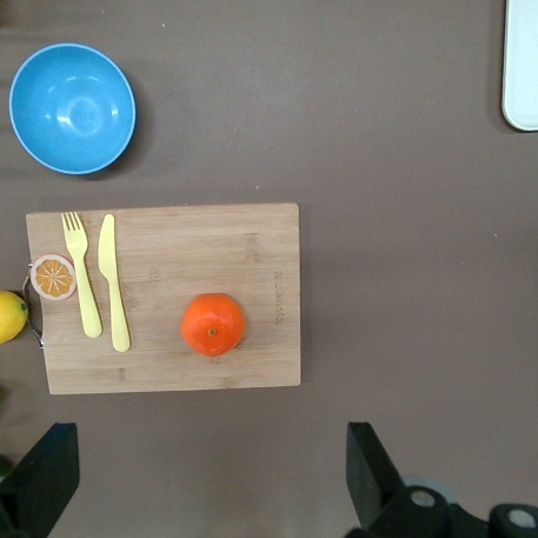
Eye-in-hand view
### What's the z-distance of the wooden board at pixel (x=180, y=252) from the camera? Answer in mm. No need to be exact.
559 millimetres.

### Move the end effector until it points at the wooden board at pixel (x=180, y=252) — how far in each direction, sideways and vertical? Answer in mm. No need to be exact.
66 millimetres left, 37 millimetres up.

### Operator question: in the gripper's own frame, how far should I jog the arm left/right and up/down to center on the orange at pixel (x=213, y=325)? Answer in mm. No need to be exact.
23 millimetres left, 43 millimetres down.

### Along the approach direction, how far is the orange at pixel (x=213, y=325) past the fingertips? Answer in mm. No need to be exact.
352 millimetres.

